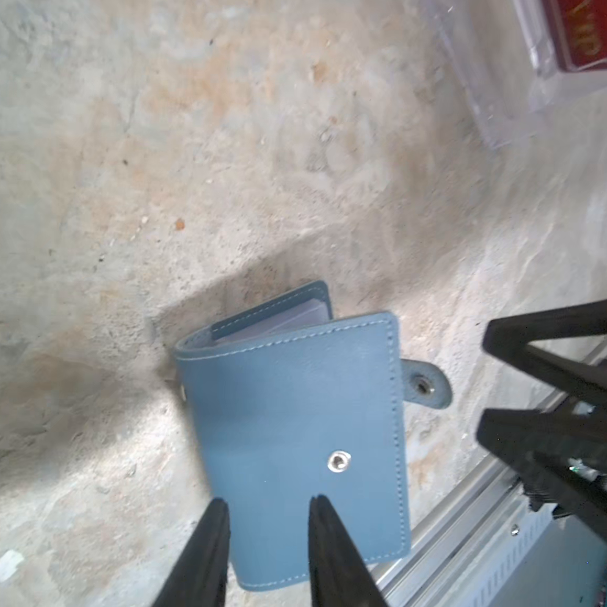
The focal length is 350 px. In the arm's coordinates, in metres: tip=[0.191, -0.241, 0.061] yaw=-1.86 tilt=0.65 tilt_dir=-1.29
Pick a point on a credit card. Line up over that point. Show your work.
Credit card: pixel (604, 28)
Going straight down, the gripper lands at: (204, 452)
Error right in the image ≈ 0.199 m
Error up in the image ≈ 0.171 m
Image right, in the arm's axes = (cos(yaw), sin(yaw)) = (cos(-1.86), sin(-1.86)) = (-0.285, -0.958)
Image up, in the arm's axes = (-sin(yaw), cos(yaw)) = (0.958, -0.285)
Move = error right × image right + error up × image up = 0.199 × (-0.285, -0.958) + 0.171 × (0.958, -0.285) = (0.107, -0.239) m
Goal = tip + move = (0.191, -0.241) + (0.107, -0.239) = (0.298, -0.480) m
Length of the move = √(0.107² + (-0.239)²) = 0.262 m
Lined up to begin with (within 0.02 m)? 0.262 ≥ 0.02, so no
